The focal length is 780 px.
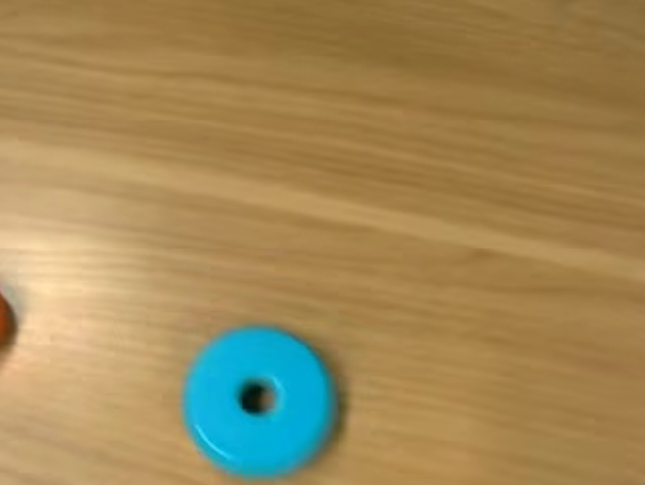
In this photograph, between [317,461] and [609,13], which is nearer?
[317,461]

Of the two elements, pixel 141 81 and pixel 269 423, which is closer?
pixel 269 423

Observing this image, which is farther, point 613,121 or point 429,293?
point 613,121

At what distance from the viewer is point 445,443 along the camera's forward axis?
1.096 ft

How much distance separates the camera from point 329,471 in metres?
0.327

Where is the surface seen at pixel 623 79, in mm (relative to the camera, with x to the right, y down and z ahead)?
(158, -86, 419)

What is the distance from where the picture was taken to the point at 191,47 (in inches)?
16.44

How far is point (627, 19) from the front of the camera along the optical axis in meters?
0.437

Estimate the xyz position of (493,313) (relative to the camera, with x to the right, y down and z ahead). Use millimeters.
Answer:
(77, 32, 360)

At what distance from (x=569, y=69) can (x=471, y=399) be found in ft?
0.625

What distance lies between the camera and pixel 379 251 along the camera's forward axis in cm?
37.1

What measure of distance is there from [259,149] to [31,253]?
0.123 meters

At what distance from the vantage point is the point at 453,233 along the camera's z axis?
37.7cm

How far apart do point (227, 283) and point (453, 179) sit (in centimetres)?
12.3

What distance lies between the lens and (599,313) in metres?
0.363

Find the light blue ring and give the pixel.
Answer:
[259,403]

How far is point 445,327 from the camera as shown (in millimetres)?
356

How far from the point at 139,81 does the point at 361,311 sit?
17.1cm
